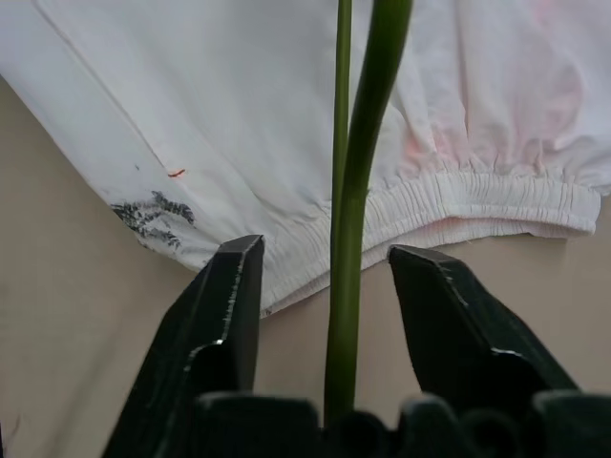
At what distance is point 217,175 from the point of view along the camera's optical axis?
0.17 metres

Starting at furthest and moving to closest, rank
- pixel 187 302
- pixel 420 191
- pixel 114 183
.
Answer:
pixel 420 191
pixel 114 183
pixel 187 302

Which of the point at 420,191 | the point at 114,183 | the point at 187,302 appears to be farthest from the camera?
the point at 420,191

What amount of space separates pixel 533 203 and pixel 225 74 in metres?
0.18

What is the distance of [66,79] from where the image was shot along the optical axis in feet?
0.50

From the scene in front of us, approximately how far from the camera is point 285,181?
18.6 cm

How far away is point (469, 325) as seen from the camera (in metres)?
0.06

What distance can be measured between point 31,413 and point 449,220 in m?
0.22

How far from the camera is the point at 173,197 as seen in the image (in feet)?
0.48

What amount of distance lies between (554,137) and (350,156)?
7.85 inches

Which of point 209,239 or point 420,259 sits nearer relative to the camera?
point 420,259

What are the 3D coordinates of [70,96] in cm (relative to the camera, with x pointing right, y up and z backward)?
(-9.3, 5.3, -15.1)

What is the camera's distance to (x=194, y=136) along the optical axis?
0.583 ft

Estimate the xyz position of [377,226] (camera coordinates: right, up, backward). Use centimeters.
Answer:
(3.8, 0.1, -19.0)

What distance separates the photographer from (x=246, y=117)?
0.19m

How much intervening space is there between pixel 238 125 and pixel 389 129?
3.12 inches

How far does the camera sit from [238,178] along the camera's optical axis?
177 millimetres

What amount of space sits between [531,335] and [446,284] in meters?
0.02

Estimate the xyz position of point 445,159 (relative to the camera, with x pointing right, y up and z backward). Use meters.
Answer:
(0.078, 0.037, -0.204)

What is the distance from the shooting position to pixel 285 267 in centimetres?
16.7

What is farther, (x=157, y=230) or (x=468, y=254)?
(x=468, y=254)

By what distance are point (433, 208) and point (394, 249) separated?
0.354ft

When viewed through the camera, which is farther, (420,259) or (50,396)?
(50,396)
